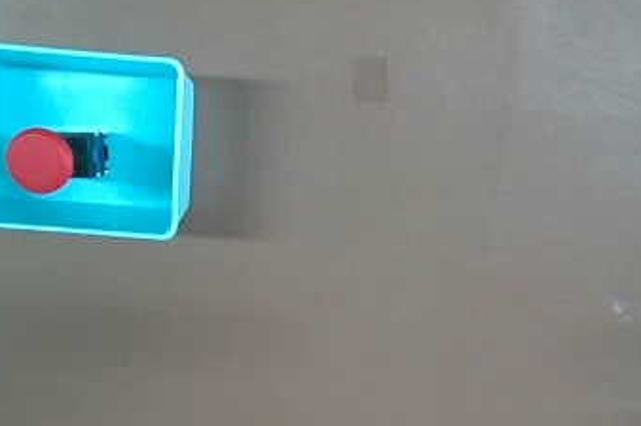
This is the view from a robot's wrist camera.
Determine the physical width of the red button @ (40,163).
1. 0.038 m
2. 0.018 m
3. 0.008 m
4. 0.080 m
1
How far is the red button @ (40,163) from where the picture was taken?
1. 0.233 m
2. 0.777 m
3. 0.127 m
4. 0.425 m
4
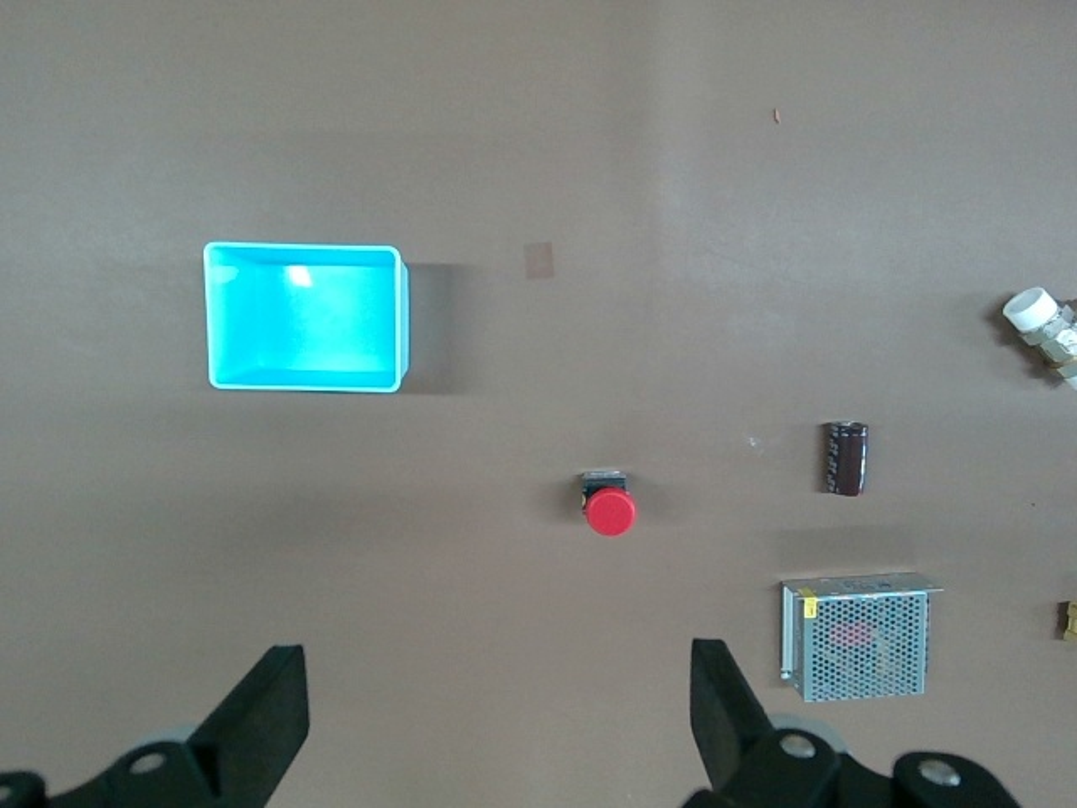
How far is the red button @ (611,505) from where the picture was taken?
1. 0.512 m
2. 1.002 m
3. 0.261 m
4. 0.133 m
1
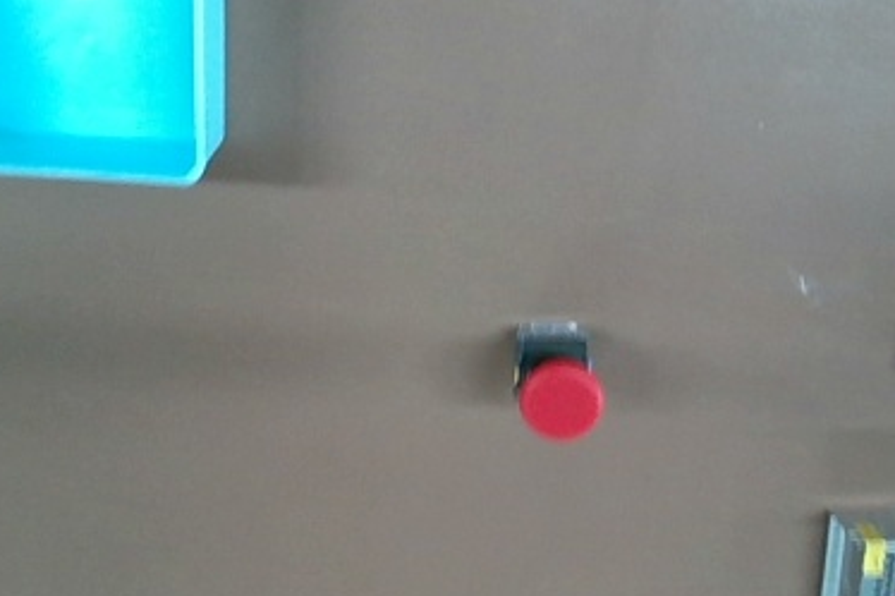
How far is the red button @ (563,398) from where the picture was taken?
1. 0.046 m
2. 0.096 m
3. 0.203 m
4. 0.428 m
4
